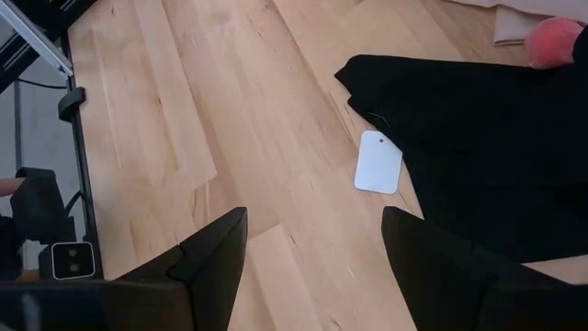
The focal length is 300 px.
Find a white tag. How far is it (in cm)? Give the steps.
Pixel: (380, 154)
Opposite edges: (374, 191), (383, 134)
Size in pixels = sqrt((383 - 374)^2 + (191 - 134)^2) = 58 px
True size ≈ 5.0 cm
Distance = focal length * true size / size in pixels = 300 * 5.0 / 58 = 25.9 cm
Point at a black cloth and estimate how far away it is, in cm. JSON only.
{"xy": [484, 122], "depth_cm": 22.5}
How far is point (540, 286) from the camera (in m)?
0.049
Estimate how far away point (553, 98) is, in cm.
20.1
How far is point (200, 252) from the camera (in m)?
0.070
